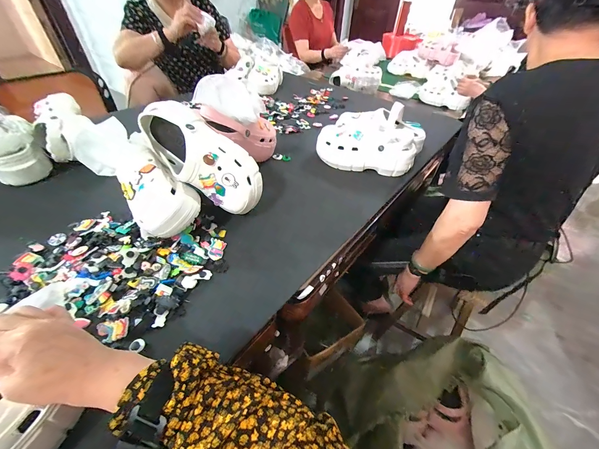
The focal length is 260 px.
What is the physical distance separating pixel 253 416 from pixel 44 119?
82.1 centimetres

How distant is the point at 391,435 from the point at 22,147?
1.122 m

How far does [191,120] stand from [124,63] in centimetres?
83.0

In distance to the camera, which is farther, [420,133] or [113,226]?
[420,133]

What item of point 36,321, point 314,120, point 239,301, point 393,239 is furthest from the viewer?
point 393,239

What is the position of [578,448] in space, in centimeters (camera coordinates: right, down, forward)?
(110.1, 88.4, 102.7)

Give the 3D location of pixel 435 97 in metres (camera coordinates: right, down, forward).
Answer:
(0.734, -0.687, 1.402)

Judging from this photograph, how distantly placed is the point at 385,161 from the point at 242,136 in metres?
0.357

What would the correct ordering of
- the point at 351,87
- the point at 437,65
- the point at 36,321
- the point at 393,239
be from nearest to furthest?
the point at 36,321 < the point at 393,239 < the point at 351,87 < the point at 437,65

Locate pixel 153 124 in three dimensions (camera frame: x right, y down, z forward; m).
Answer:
(-0.269, -0.185, 0.481)

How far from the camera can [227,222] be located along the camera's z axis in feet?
1.787

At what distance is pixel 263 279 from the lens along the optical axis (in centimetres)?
49.4

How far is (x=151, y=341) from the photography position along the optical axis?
371mm

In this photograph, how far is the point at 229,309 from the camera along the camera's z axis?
43.9 cm

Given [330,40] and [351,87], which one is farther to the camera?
[330,40]

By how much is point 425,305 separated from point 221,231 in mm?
988

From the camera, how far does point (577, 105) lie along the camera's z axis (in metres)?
0.559

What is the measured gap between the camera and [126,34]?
1008mm

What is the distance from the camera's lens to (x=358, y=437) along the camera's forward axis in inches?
25.96

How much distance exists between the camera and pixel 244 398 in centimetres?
26.0

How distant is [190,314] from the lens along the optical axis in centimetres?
40.9

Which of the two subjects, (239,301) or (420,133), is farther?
(420,133)

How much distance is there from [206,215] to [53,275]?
0.266 m
